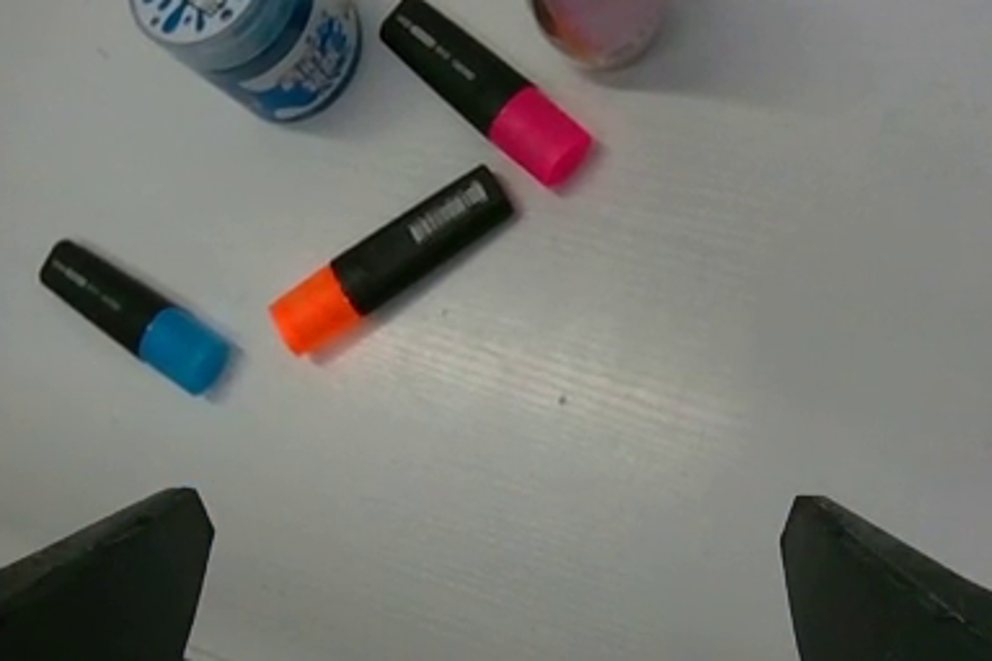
Operator: How far are the pincers' tips from the blue cap @ <182, 347>, in centimeters?
Robot: 30.2 cm.
Operator: am I lined up on the pink-capped black highlighter @ <510, 109> to within 5 cm
Reply YES or NO.
Robot: NO.
Operator: Robot self-check: advance 10 cm in gripper direction; still short of the pink-capped black highlighter @ <510, 109>? Reply YES or NO.
Robot: YES.
